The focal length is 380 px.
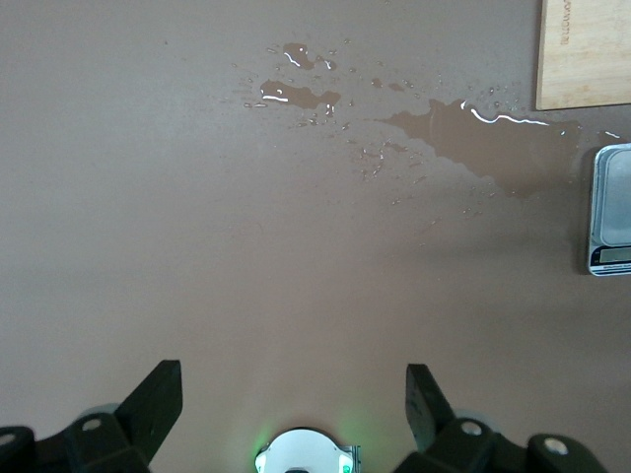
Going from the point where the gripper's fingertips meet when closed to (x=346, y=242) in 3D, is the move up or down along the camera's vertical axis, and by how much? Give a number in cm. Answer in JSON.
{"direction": "up", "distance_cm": 5.9}

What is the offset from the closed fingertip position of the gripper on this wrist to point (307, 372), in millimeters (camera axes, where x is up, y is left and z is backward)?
(-180, 11, -533)

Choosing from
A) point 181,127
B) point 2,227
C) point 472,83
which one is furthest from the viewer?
point 2,227

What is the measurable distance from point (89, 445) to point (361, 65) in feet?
1.89

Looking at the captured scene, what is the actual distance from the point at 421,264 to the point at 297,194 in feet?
0.77

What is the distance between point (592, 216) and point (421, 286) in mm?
278

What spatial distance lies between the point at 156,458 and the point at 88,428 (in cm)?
81.3

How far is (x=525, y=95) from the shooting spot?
56.1 cm

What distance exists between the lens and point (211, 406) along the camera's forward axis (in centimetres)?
72.6

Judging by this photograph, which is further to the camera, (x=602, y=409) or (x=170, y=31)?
(x=602, y=409)

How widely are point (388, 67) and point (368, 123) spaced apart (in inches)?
3.34

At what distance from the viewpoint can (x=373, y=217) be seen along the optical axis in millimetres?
620

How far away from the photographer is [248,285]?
66.0 centimetres

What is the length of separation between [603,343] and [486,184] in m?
0.36

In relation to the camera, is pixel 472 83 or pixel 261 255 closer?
pixel 472 83

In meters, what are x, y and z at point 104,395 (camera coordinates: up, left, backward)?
(-0.300, 0.415, -0.732)

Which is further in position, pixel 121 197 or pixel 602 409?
pixel 602 409

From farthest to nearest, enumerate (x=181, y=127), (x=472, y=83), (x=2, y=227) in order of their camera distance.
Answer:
(x=2, y=227)
(x=181, y=127)
(x=472, y=83)

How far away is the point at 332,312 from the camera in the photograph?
26.19 inches

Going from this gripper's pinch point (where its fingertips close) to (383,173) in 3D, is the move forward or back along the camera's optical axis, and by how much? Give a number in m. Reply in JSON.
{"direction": "forward", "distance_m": 0.437}

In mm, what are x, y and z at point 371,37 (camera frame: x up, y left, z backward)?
(296, -77, -553)

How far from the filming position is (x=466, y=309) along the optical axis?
0.65 meters

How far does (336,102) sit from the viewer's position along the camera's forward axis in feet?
1.90

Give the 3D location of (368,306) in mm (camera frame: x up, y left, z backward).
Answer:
(-114, -85, -659)

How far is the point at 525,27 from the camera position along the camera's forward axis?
0.54 metres

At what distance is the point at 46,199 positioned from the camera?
63.8 centimetres

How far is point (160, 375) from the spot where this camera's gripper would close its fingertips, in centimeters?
5.6
